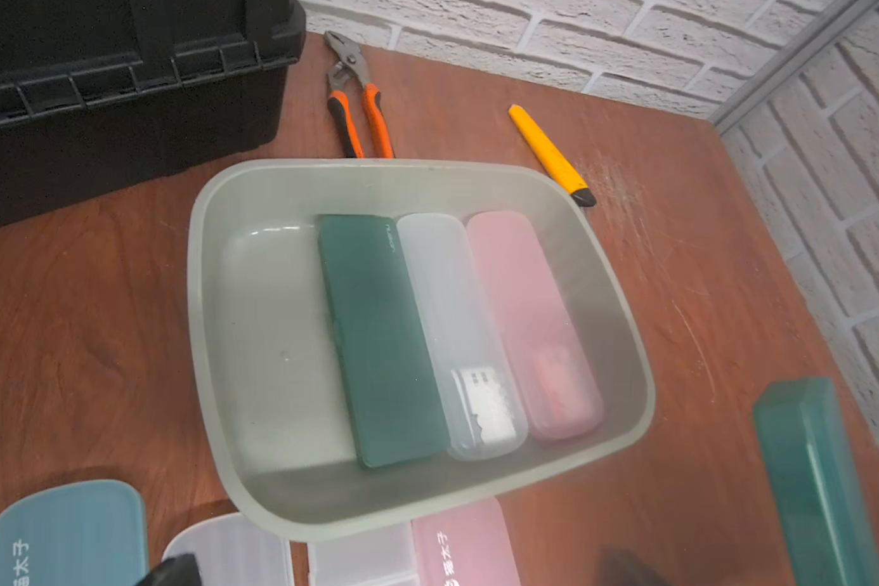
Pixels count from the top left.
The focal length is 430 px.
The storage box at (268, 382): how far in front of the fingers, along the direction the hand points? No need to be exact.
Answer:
Estimated 21 centimetres.
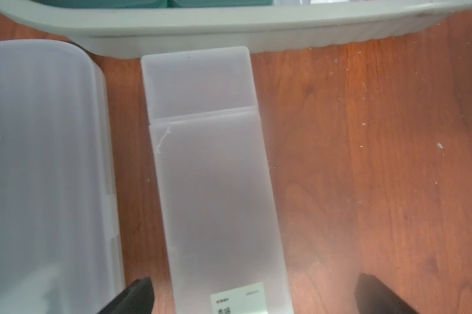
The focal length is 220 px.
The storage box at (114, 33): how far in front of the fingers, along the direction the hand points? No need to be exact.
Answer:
Estimated 5 centimetres.
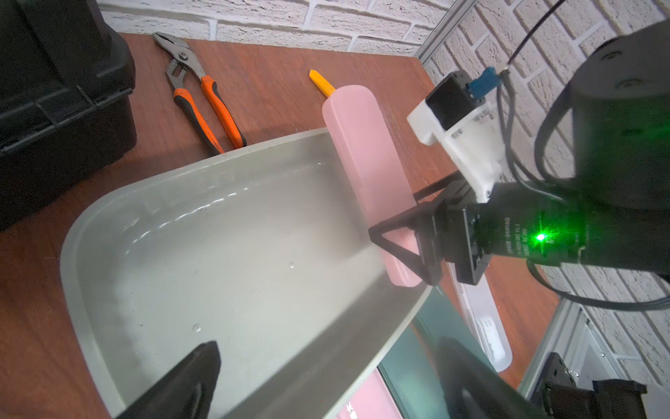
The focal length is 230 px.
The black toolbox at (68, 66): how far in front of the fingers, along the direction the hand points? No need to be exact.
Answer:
Estimated 12 centimetres.
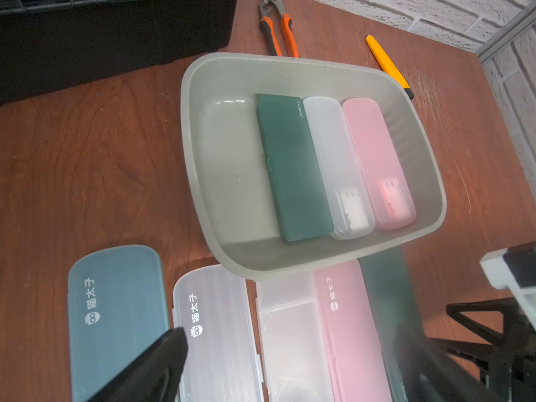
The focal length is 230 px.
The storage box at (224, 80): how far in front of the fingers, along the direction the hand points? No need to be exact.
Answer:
Estimated 27 centimetres.
